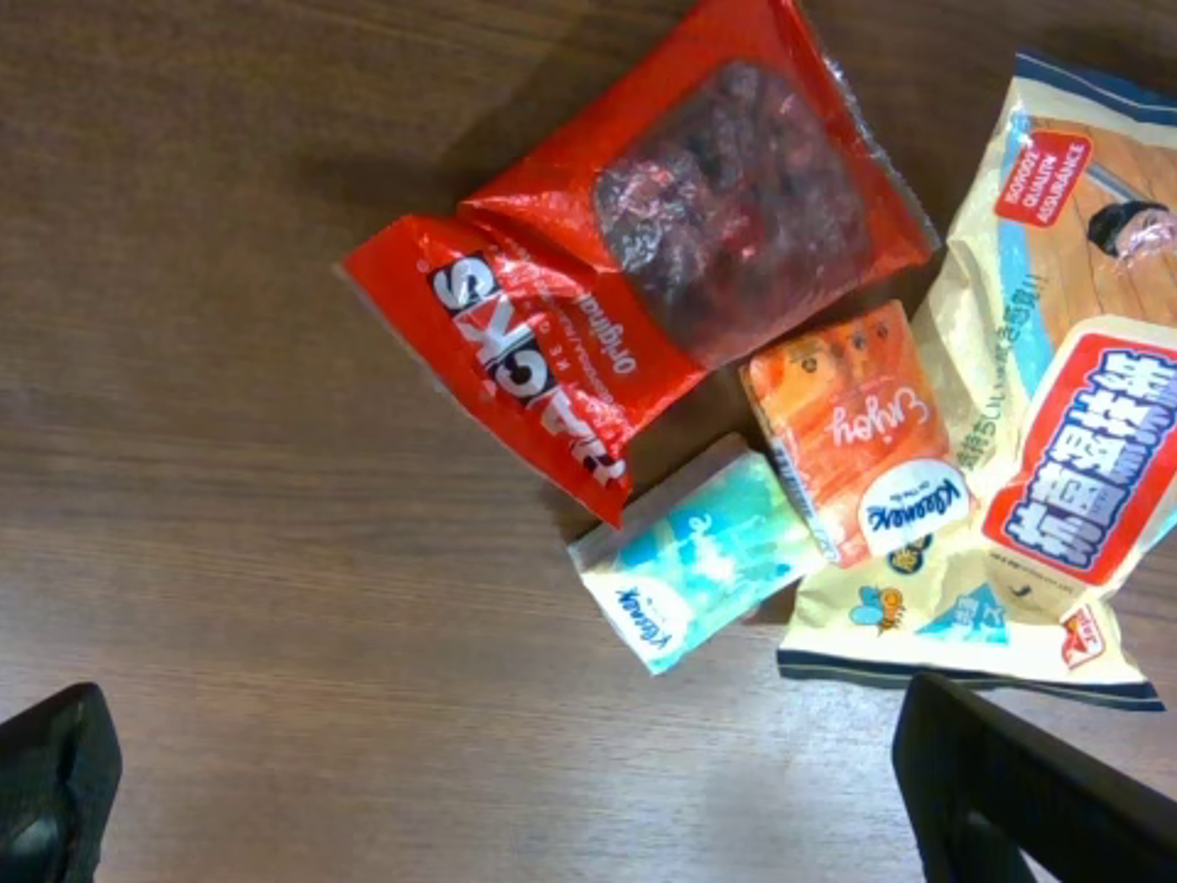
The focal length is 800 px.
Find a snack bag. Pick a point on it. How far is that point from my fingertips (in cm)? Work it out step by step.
Where the fingertips would meet: at (504, 724), depth ≈ 9.5 cm
Snack bag: at (709, 207), depth ≈ 23.2 cm
Ahead = object depth − fingertip depth = 23.2 − 9.5 = 13.7 cm
Right of the fingertips ≈ 5.9 cm
Down from the fingertips ≈ -10.2 cm
Distance = √(ahead² + right² + down²) = √(13.7² + 5.9² + (-10.2)²) = 18.1 cm
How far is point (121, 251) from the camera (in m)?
0.248
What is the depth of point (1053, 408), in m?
0.270
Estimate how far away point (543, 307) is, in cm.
24.4
